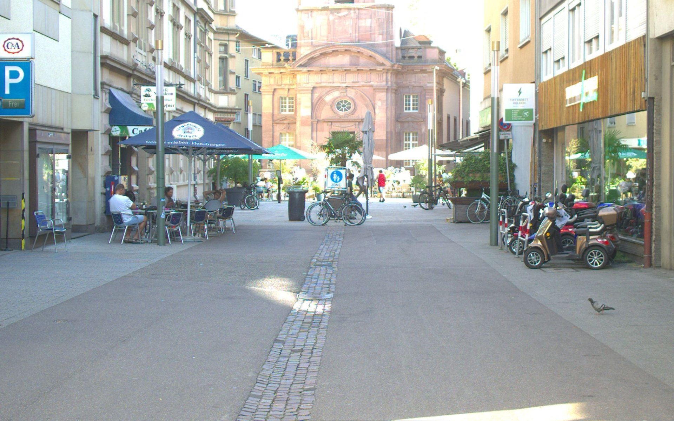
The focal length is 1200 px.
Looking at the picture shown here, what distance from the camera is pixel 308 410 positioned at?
831 cm

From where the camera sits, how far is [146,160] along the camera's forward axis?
3557cm

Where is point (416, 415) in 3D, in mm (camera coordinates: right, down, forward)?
(548, 1392, 8051)

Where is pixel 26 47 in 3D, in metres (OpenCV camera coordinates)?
(-5.61, -2.87, 21.86)

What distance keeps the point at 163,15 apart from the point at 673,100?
22.8 meters

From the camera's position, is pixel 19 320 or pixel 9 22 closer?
pixel 19 320

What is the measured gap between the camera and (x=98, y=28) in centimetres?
2828

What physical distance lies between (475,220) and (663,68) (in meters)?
18.5

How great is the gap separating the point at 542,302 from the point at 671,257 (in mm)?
4831

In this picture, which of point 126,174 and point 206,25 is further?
point 206,25

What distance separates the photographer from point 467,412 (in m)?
8.10

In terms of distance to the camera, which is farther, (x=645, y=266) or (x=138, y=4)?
(x=138, y=4)

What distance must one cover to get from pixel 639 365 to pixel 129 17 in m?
25.8

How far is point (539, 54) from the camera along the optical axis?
33.8 metres

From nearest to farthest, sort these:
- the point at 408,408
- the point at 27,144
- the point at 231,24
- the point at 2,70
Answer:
the point at 408,408 → the point at 2,70 → the point at 27,144 → the point at 231,24

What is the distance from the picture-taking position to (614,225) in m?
19.7

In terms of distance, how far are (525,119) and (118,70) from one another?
35.4 ft

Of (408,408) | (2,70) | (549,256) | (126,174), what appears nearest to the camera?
(408,408)

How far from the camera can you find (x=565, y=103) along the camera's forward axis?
2869 centimetres

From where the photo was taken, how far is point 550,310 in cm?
1450

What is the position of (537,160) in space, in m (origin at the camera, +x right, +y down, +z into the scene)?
(6.20, -1.41, 36.85)

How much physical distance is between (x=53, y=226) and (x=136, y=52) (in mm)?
11379

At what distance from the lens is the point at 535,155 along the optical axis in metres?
36.9
